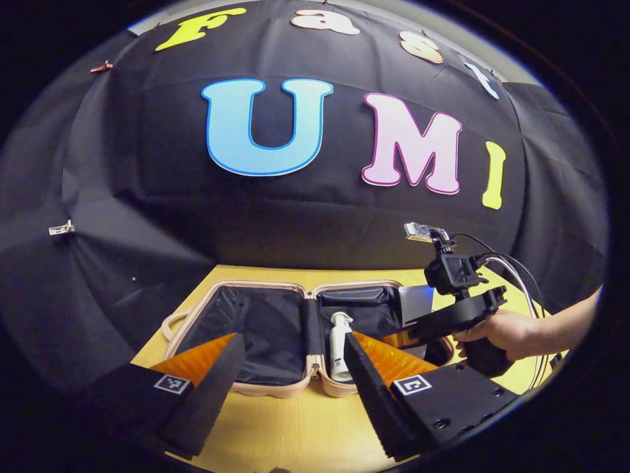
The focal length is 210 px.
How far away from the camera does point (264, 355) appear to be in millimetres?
288

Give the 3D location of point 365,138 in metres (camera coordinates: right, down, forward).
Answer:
(0.127, -0.269, 0.456)

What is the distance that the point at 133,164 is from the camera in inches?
15.46

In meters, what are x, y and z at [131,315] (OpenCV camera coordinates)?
(-0.544, 0.266, 0.412)

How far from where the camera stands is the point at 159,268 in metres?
0.537

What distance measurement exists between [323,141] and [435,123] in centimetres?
34.6

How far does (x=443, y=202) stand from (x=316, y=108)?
47.0cm

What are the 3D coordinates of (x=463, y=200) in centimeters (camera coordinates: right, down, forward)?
(49.2, -13.8, 56.4)

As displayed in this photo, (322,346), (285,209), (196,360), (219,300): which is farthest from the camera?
(285,209)

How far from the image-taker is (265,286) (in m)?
0.471

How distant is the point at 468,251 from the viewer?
67.2 centimetres

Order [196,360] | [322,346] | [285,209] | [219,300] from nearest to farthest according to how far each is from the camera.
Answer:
[196,360] → [322,346] → [219,300] → [285,209]

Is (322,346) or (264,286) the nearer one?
(322,346)

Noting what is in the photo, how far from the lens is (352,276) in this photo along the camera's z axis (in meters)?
0.653

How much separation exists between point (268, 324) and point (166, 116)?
616mm

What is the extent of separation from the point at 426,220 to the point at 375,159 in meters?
0.264

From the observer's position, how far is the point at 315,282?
2.026ft

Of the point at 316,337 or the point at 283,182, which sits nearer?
the point at 316,337

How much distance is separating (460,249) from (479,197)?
9.20 inches

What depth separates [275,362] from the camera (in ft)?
0.902

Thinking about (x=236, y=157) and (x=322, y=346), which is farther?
(x=236, y=157)

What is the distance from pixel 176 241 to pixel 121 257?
19.9 cm

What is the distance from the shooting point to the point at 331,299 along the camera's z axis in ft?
1.558
